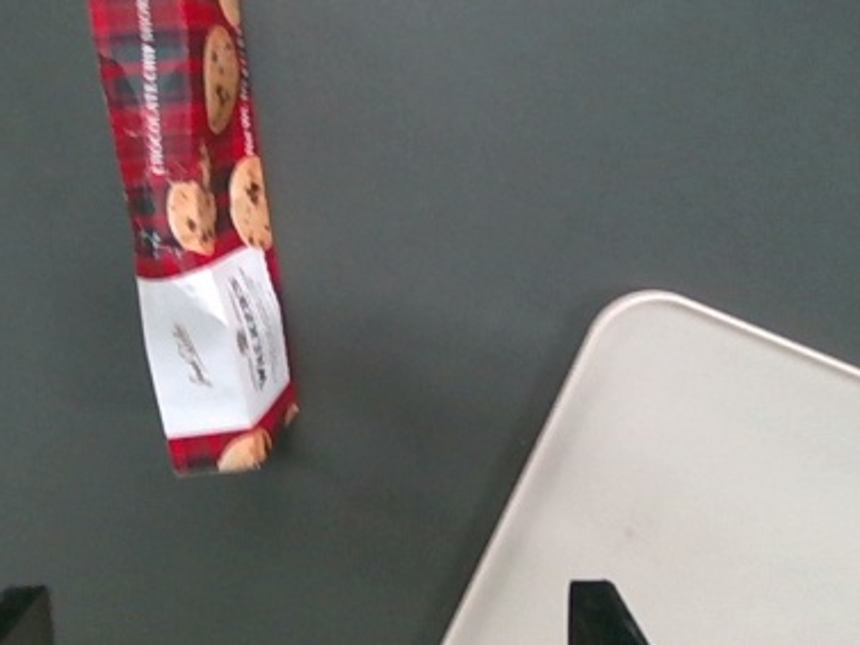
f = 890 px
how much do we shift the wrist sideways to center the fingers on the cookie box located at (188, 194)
left by 6 cm
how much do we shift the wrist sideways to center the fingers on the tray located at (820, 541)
right by 26 cm
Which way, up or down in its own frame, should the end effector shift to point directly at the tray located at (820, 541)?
down
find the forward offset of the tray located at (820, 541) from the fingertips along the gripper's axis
roughly 29 cm
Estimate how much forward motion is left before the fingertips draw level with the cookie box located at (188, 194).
roughly 22 cm
